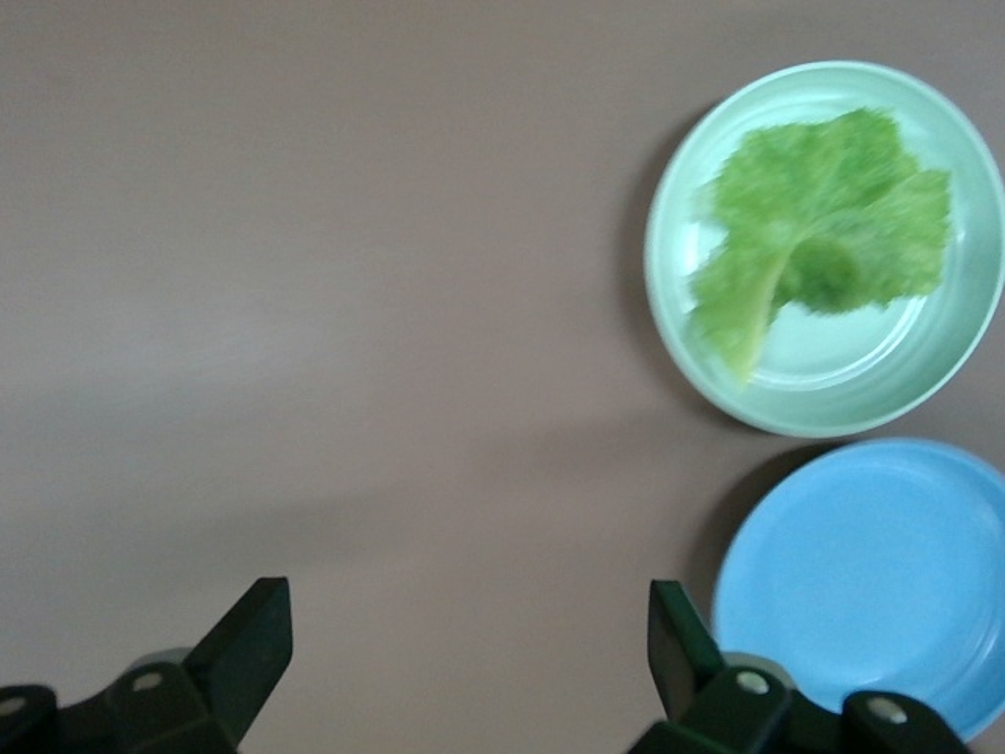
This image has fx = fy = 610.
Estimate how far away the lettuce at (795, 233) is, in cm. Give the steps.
True size ≈ 13.9 cm
Edge pixels: (691, 284), (929, 169)
Apparent size = sqrt((929 - 691)^2 + (284 - 169)^2) = 264 px
Depth = focal length * true size / apparent size = 610 * 13.9 / 264 = 32.1 cm
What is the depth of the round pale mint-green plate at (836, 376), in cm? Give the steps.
True size ≈ 19.8 cm
Edge pixels: (825, 62), (825, 435)
Apparent size = 435 - 62 = 373 px
Depth = focal length * true size / apparent size = 610 * 19.8 / 373 = 32.4 cm
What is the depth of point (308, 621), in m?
0.359
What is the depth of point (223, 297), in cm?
33.9
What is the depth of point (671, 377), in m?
0.354
